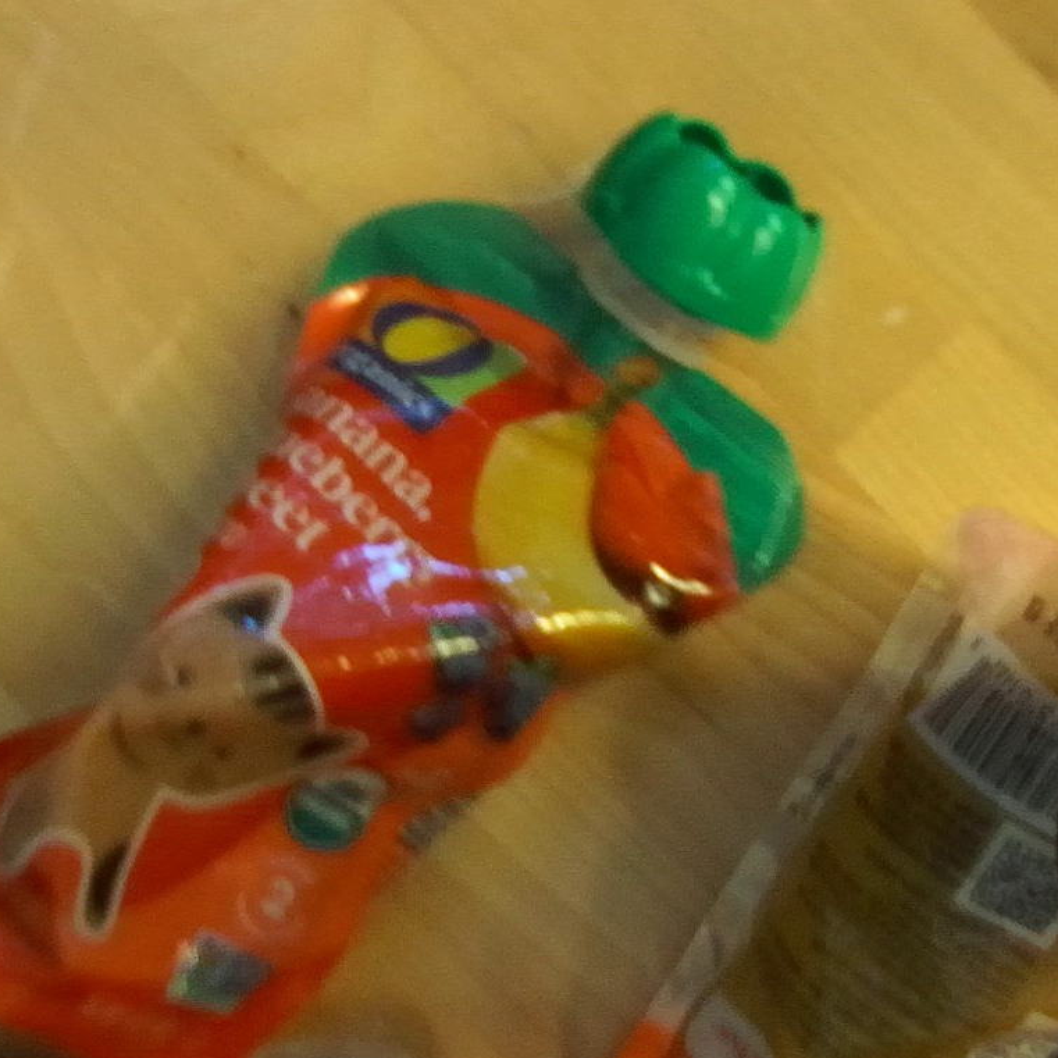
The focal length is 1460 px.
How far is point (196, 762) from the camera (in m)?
0.18
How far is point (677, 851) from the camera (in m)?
0.21
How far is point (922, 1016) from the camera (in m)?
0.19
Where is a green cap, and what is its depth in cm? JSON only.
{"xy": [698, 214], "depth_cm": 17.6}
